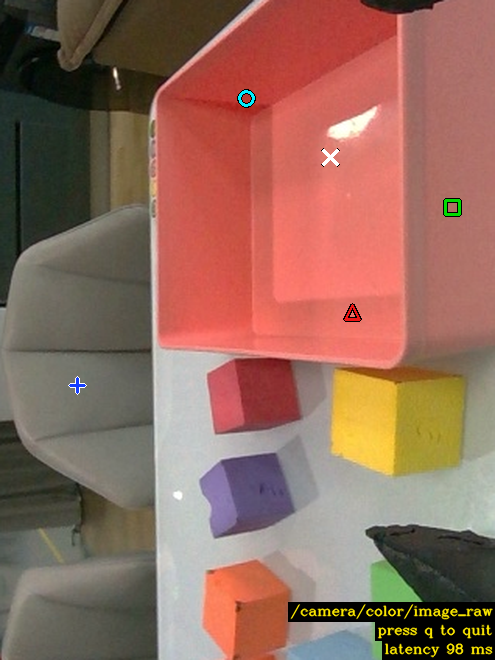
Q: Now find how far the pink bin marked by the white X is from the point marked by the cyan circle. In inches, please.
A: Measured in 3D, the distance from the point marked by the cyan circle to the pink bin marked by the white X is 4.9 inches.
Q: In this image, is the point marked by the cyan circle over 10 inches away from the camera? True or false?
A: true
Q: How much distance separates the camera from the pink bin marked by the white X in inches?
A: The camera sees the pink bin marked by the white X at a depth of 21.0 inches.
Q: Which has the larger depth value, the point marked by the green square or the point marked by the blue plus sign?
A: Between the point marked by the blue plus sign and the point marked by the green square, the one that lies farther from the camera is the point marked by the blue plus sign.
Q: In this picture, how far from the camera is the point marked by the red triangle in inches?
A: The distance from the camera to the point marked by the red triangle is 20.1 inches.
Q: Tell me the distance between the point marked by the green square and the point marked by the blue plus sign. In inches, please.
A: The point marked by the blue plus sign lies at a distance from the point marked by the green square of about 32.6 inches.
